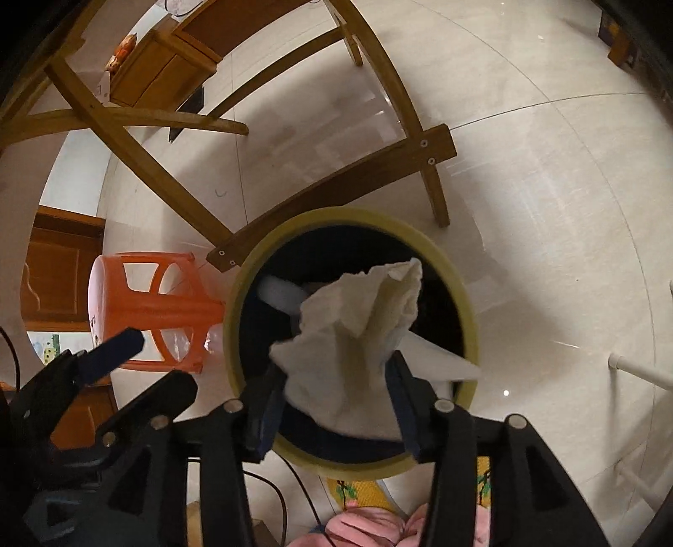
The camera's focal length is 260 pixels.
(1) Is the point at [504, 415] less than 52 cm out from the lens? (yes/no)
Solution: yes
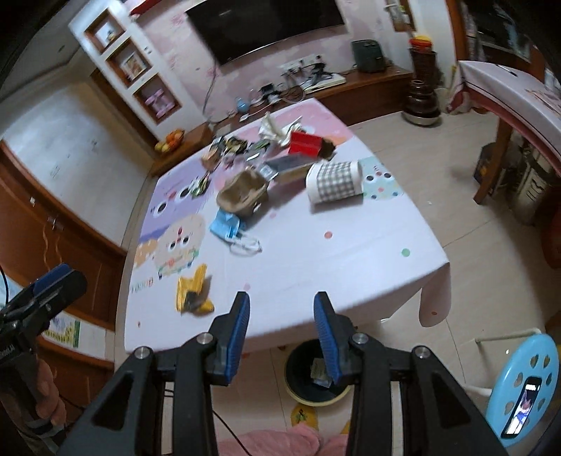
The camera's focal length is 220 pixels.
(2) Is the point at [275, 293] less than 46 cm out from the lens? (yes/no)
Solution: yes
